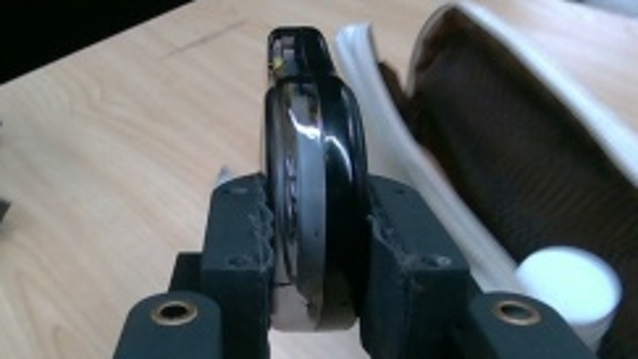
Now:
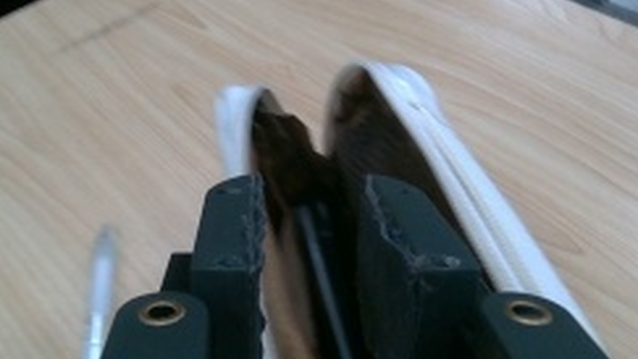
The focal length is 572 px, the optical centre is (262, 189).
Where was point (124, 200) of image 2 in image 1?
[235, 153]
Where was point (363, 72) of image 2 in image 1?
[451, 9]
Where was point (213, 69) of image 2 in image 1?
hidden
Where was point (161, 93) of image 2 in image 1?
[256, 81]
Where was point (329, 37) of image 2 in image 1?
[394, 40]
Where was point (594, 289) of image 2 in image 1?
hidden
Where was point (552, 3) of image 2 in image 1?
[583, 12]
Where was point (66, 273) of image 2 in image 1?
[194, 202]
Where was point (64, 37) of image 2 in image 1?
[170, 46]
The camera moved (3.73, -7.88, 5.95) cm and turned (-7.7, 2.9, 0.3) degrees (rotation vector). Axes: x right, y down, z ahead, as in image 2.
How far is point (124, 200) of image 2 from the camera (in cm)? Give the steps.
Same point in image 1: (235, 153)
Lens distortion: small
Corrected for the turn = (235, 153) rotated by (7.7, -2.9, -0.3) degrees = (205, 75)
Parallax in y = 75 − 200 = -125 px
Pixels from centre = 75 − 189 = -114 px
Depth = (focal length × move down − pixels from centre × move ahead) / parallax = (572 × (-7.88) − (-114) × 5.95) / (-125) = (-4507.36 − (-678.3)) / (-125) = -3829.06 / (-125) = 30.6 cm
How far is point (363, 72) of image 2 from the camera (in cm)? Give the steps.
Same point in image 1: (451, 9)
Lens distortion: small
Corrected for the turn = (451, 9) rotated by (7.7, -2.9, -0.3) degrees = (427, -77)
Parallax in y = -77 − 72 = -149 px
Pixels from centre = -77 − 189 = -266 px
Depth = (focal length × move down − pixels from centre × move ahead) / parallax = (572 × (-7.88) − (-266) × 5.95) / (-149) = (-4507.36 − (-1582.7)) / (-149) = -2924.66 / (-149) = 19.6 cm
